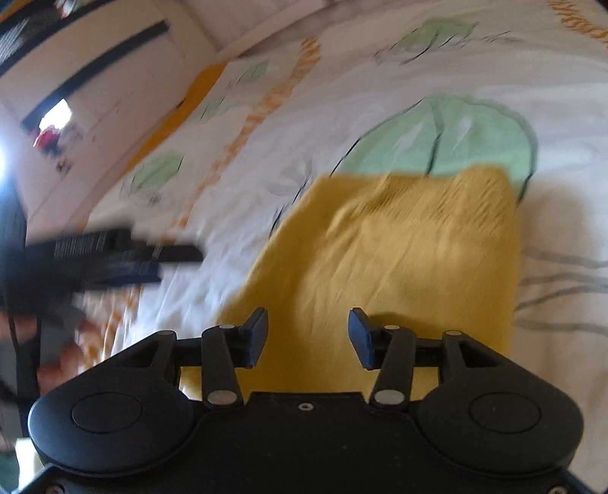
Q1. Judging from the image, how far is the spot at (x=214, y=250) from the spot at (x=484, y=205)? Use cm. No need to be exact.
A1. 30

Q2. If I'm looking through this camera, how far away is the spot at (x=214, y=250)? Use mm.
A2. 347

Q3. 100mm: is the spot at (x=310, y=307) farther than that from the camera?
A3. Yes.

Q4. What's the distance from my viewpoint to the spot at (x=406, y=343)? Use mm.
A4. 84

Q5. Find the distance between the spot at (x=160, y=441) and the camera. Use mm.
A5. 40

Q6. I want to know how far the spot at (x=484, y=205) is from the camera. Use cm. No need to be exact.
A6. 15

